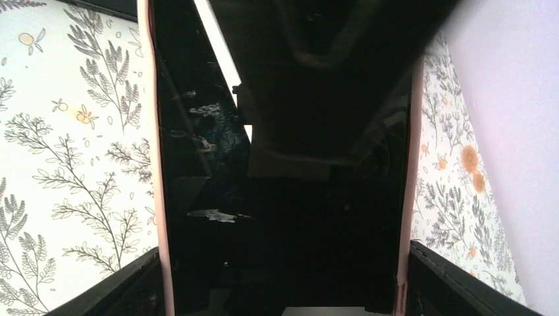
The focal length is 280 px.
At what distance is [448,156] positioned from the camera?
0.40 metres

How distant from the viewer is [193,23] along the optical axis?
0.07 metres

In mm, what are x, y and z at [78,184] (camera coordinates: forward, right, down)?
(204, -147, 18)

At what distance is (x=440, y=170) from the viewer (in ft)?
1.27

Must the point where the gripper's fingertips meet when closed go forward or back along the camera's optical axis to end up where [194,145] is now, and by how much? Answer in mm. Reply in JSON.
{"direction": "back", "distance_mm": 17}

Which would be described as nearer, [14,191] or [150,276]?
[150,276]

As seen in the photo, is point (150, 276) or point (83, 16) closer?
point (150, 276)

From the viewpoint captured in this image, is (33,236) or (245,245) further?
(33,236)

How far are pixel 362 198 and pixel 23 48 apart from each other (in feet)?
0.82

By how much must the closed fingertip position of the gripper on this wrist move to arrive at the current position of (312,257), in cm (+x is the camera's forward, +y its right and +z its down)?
(-1.3, 0.7, -0.6)

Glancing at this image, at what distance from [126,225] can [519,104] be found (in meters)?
0.49

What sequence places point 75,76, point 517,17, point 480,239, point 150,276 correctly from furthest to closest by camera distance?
point 480,239 > point 517,17 > point 75,76 > point 150,276

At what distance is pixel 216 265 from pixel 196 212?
1.7 centimetres

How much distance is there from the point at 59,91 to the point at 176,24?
0.19m

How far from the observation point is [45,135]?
0.20 metres

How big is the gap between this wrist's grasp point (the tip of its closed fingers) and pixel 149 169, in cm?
17.1

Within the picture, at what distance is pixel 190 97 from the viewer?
0.252ft

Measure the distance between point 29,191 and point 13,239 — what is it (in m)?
0.03

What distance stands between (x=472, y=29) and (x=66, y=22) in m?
0.48

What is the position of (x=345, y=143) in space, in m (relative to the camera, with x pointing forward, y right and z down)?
(0.081, 0.018, -0.005)

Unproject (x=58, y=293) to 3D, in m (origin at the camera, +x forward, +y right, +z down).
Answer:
(0.193, -0.153, 0.092)

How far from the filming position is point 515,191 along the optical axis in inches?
16.50

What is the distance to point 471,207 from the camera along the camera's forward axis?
16.22 inches

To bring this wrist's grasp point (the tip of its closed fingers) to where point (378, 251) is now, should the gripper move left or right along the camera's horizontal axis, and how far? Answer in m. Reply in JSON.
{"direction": "right", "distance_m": 0.026}

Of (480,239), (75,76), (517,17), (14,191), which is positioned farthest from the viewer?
(480,239)

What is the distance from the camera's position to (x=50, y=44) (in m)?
0.20

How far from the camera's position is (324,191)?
8.1 cm
